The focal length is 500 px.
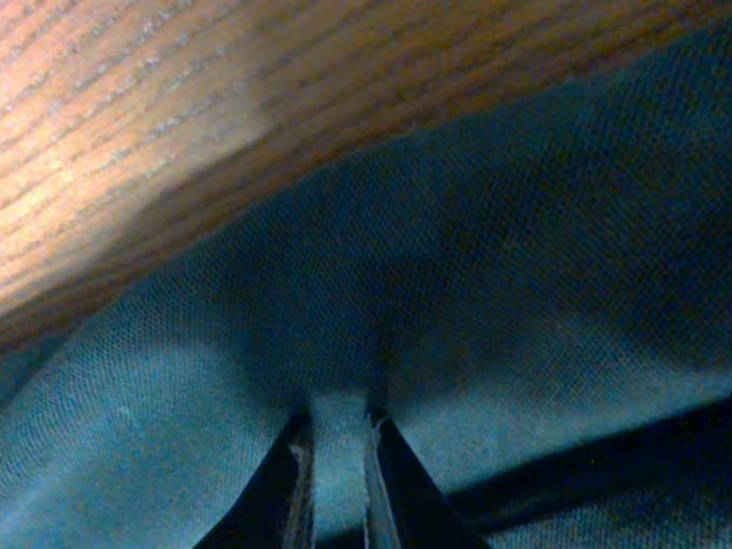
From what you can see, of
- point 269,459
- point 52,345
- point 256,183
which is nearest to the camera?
point 269,459

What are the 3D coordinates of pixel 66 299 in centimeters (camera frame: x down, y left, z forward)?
(0.6, 7.5, 11.9)

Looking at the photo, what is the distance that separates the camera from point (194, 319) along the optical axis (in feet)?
0.33

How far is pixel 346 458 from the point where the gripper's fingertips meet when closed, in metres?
0.02

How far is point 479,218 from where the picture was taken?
8.9 cm

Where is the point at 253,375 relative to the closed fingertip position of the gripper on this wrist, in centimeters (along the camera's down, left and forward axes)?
(-1.3, 1.8, 0.9)

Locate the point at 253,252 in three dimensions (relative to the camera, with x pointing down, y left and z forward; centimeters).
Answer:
(-0.4, 2.2, 9.6)

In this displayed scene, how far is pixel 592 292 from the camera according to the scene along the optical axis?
0.300 feet

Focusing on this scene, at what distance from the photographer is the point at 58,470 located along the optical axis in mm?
118

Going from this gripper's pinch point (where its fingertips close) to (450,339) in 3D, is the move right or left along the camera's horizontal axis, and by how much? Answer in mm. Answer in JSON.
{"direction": "right", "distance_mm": 23}

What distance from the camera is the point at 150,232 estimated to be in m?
0.11

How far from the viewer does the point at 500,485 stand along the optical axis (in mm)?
111

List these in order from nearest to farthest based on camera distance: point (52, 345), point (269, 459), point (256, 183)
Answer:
point (269, 459), point (256, 183), point (52, 345)

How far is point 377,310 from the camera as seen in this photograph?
0.321 feet

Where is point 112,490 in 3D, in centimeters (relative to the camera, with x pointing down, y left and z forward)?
(5.5, 6.5, 12.2)

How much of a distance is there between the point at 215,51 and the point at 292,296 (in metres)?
0.05

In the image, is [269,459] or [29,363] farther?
[29,363]

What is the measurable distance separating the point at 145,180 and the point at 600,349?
3.78 inches

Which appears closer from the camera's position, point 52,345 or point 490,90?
point 490,90

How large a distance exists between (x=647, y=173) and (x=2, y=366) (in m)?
0.16

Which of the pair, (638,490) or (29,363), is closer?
(638,490)

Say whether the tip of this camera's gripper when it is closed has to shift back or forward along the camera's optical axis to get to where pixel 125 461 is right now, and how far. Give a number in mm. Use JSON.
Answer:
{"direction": "forward", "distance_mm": 22}

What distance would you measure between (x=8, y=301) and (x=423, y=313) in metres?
0.11

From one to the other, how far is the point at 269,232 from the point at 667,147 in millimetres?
70

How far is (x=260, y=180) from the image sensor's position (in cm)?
9.9

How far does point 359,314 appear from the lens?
98 millimetres

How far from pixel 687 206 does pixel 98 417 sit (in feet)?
0.41
